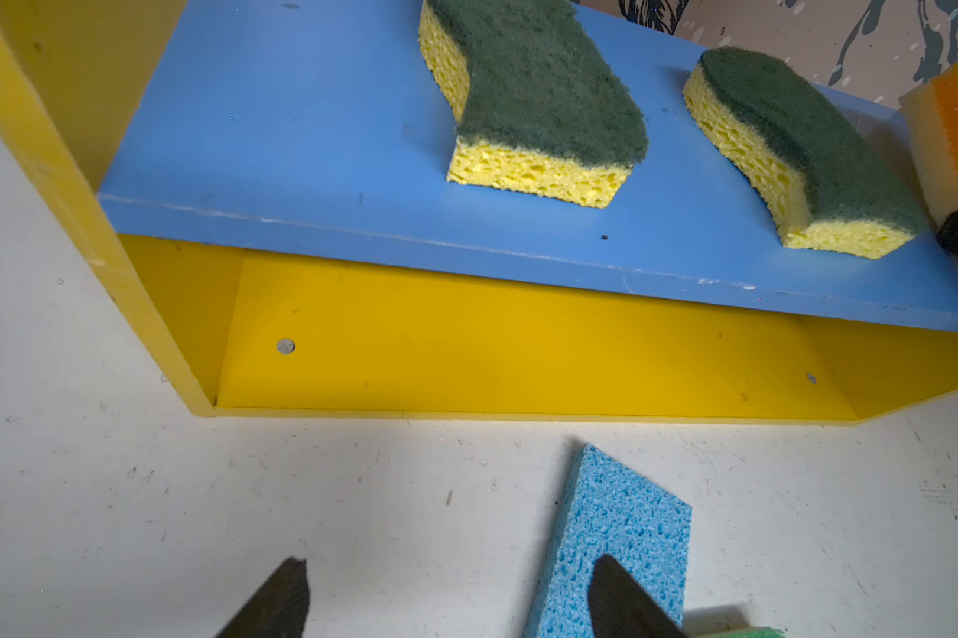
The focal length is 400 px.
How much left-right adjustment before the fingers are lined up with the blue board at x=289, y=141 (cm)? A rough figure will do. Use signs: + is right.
-5
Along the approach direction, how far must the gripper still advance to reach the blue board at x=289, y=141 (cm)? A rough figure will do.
8
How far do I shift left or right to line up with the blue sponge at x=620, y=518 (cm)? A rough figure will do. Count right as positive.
10
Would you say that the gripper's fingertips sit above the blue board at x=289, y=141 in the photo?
no
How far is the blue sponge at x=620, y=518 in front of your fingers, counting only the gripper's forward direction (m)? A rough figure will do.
0.10
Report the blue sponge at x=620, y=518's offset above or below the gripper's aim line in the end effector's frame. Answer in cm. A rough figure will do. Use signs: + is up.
-10
